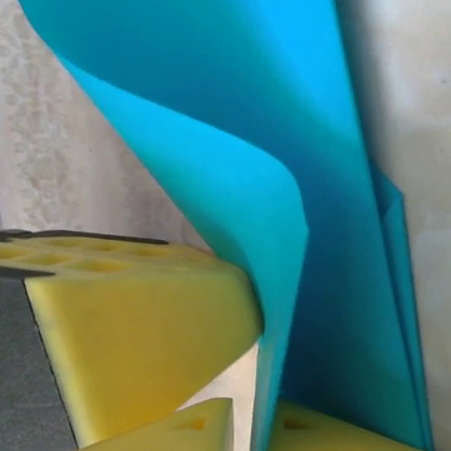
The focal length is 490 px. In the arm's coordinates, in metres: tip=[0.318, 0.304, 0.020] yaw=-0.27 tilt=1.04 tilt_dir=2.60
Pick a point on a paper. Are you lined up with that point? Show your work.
Paper: pixel (206, 49)
Spot straight below the gripper: (294, 403)
Gap right in the image ~ -0.018 m
Gap up in the image ~ 0.069 m
Image right, in the arm's axes = (cos(yaw), sin(yaw)) = (cos(-0.27), sin(-0.27)) = (0.964, -0.267)
Image up, in the arm's axes = (-sin(yaw), cos(yaw)) = (0.267, 0.964)
Move = gap right * image right + gap up * image up = -0.018 * (0.964, -0.267) + 0.069 * (0.267, 0.964) = (0.001, 0.071) m
Target = tip + move = (0.318, 0.304) + (0.001, 0.071) = (0.319, 0.375) m
Distance to move = sqrt(0.001**2 + 0.071**2) = 0.071 m
Lined up (within 0.02 m)? 0.071 >= 0.02, so no
